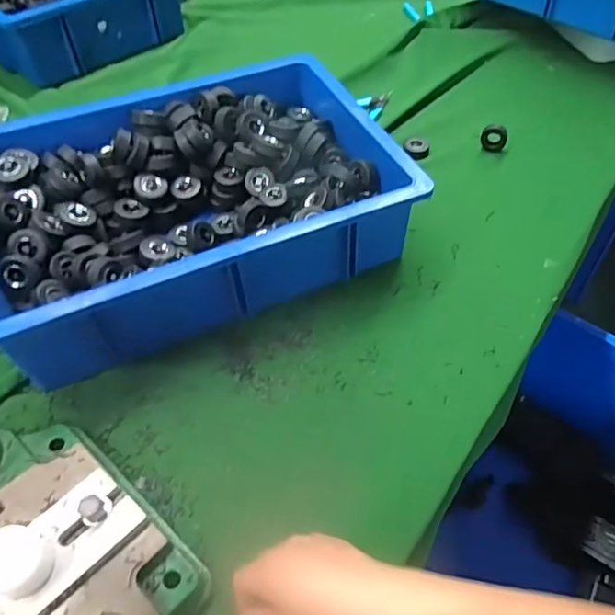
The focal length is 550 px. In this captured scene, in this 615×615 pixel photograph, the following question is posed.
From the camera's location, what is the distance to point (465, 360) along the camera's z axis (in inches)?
21.56

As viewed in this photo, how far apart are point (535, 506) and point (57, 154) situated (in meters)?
0.84

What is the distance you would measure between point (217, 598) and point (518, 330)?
38.4 centimetres

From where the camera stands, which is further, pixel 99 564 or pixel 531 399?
pixel 531 399

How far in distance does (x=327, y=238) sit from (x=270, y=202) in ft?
0.43

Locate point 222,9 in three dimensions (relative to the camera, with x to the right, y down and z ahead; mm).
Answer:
(-147, -538, 1051)

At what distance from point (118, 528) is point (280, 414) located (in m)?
0.17

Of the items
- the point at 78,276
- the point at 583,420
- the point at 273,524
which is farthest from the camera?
the point at 583,420

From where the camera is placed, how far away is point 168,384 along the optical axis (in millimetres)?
554

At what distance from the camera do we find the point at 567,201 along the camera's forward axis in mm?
692

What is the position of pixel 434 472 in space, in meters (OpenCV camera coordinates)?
(0.114, 0.149, 0.471)

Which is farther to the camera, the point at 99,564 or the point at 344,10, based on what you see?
the point at 344,10

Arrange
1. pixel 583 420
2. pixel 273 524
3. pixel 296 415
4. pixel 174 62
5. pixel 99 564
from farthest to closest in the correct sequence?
pixel 174 62 → pixel 583 420 → pixel 296 415 → pixel 273 524 → pixel 99 564

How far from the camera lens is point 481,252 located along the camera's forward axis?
0.65 m

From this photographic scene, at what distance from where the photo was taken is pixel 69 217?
24.73 inches

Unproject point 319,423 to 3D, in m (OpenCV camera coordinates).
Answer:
(0.013, 0.111, 0.519)

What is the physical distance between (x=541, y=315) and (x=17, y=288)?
539 mm

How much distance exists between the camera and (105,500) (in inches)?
17.09

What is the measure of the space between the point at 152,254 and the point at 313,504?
12.48 inches

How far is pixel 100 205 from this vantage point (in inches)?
25.66

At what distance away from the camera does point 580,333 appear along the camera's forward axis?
787 millimetres

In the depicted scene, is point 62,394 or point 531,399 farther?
point 531,399

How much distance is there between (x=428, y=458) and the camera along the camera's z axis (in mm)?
481
